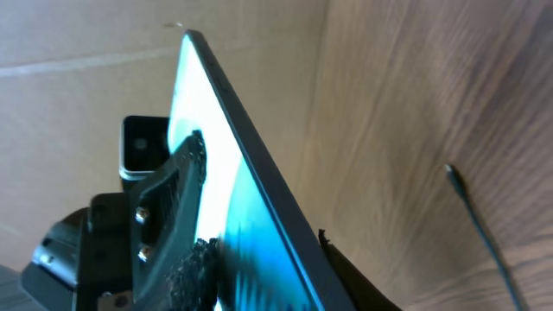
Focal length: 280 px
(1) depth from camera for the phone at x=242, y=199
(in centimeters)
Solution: 8.2 cm.
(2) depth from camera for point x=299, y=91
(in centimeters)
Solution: 53.5 cm.
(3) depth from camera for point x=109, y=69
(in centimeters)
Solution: 39.6 cm.
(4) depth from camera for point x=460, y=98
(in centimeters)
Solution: 24.7 cm.
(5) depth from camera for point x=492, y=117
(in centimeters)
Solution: 22.4 cm.
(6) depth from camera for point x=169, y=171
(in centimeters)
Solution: 13.3 cm.
